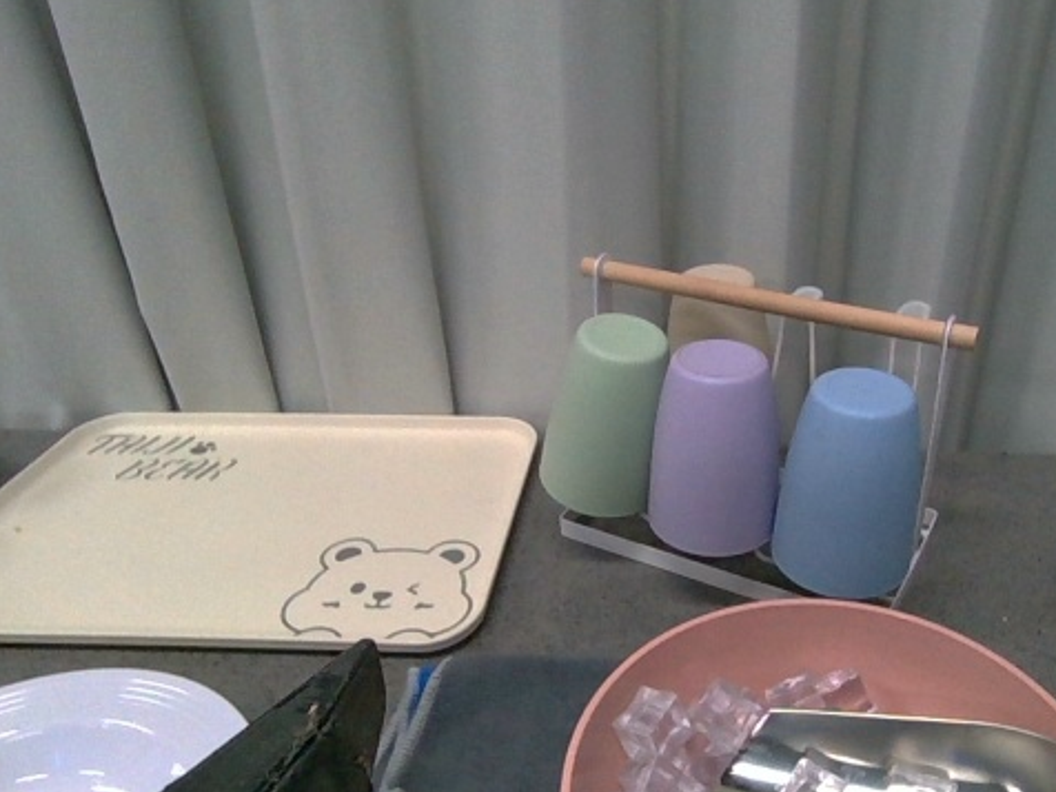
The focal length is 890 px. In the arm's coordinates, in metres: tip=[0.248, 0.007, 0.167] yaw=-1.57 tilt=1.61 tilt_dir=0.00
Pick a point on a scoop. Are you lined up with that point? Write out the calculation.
Scoop: at (1021, 786)
Going straight down, the gripper lands: below the image
Gap right in the image ≈ 0.116 m
Gap up in the image ≈ 0.144 m
Image right, in the arm's axes = (cos(yaw), sin(yaw)) = (cos(-1.57), sin(-1.57)) = (0.001, -1.000)
Image up, in the arm's axes = (-sin(yaw), cos(yaw)) = (1.000, 0.001)
Move = gap right × image right + gap up × image up = 0.116 × (0.001, -1.000) + 0.144 × (1.000, 0.001) = (0.144, -0.116) m
Goal = tip + move = (0.248, 0.007) + (0.144, -0.116) = (0.392, -0.109) m
Distance to move = √(0.144² + (-0.116)²) = 0.185 m
Lined up (within 0.02 m)? 0.185 ≥ 0.02, so no
